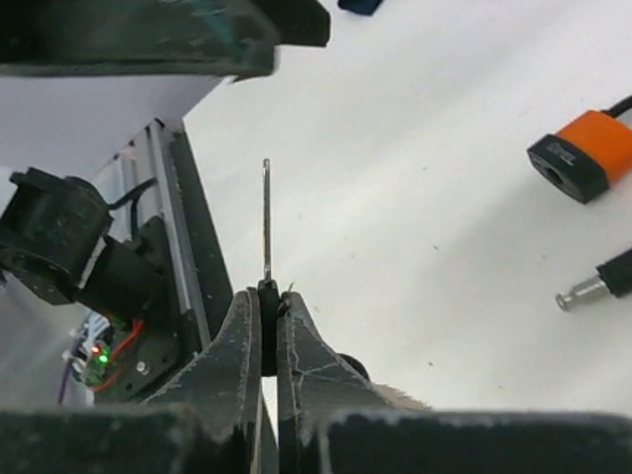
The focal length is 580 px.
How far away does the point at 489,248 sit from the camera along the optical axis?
339 mm

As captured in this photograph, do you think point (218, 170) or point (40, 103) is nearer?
point (218, 170)

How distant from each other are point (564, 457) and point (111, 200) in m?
0.709

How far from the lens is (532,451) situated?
0.112 feet

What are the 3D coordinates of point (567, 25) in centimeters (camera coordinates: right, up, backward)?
(17.0, 14.3, -39.7)

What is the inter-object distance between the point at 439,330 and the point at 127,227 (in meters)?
0.405

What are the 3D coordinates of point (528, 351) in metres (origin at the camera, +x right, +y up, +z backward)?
(0.105, -0.057, -0.293)

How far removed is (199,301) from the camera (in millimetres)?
481

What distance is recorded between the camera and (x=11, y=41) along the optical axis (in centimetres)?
15.3

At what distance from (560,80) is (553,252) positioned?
0.420 feet

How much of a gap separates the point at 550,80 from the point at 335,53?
0.237 metres

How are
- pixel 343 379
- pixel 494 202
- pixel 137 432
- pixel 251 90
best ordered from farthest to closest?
pixel 251 90 > pixel 494 202 > pixel 343 379 > pixel 137 432

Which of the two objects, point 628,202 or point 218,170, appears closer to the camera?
point 628,202

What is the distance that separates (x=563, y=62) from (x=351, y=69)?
0.198 meters

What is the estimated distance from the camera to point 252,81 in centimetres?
63.3

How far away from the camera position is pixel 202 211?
0.563 meters

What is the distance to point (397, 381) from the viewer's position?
1.072ft

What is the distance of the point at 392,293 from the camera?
1.188ft

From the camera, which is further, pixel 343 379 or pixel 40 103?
pixel 40 103

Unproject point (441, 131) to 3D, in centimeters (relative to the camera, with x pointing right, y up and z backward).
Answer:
(8.8, 7.5, -41.5)

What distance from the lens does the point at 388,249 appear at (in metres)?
0.384

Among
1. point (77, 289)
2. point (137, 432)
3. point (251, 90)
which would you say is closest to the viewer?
point (137, 432)

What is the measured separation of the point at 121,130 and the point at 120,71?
62.9 centimetres
